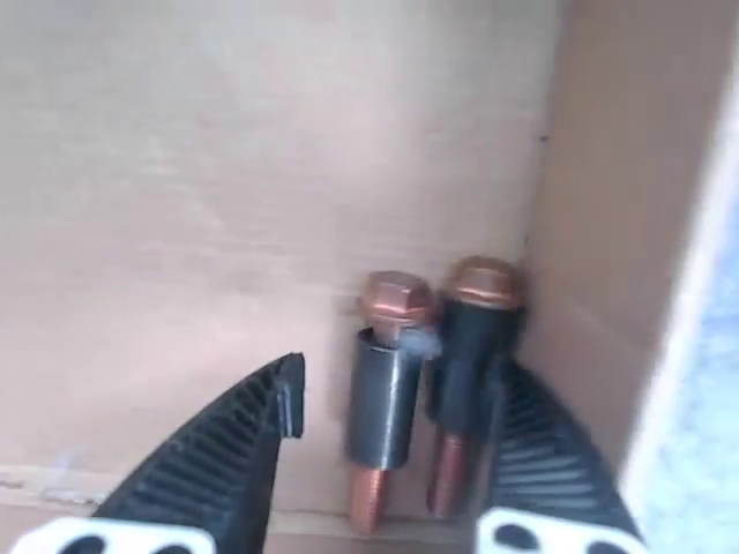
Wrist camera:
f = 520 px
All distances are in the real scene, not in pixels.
From the point at (554, 454) to the point at (149, 164) it is twelve centimetres.
The camera depth at the cardboard box at (209, 151) is fourteen centimetres.
The camera is separated from the point at (431, 372) by fifteen centimetres.
From the viewpoint of this photo, the black sleeve at (383, 398) is fourteen centimetres away.
Weighing the point at (554, 454) against the point at (102, 147) for camera distance, the nearer is the point at (554, 454).
